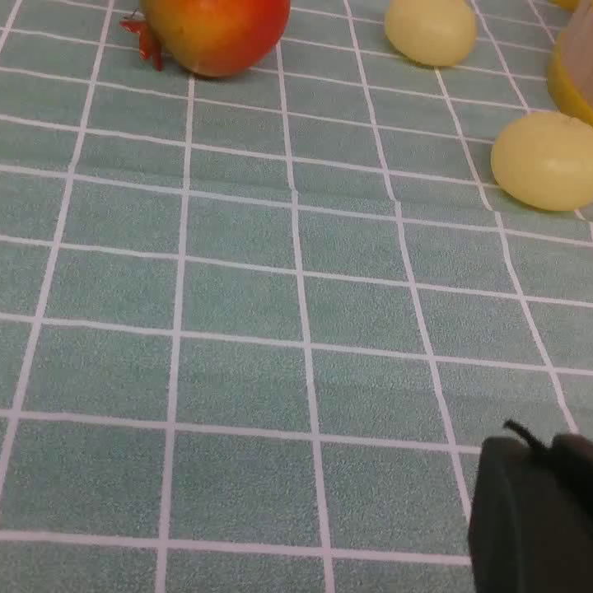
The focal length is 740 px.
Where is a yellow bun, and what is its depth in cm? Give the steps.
Pixel: (429, 25)
Edge pixels: (385, 33), (476, 33)
Apparent size = 476 - 385 = 91 px
Actual size: about 5.0 cm
Distance from the camera = focal length * actual size / apparent size = 740 * 5.0 / 91 = 40.7 cm
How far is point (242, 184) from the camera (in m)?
0.325
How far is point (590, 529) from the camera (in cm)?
9.0
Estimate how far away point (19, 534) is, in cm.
20.3
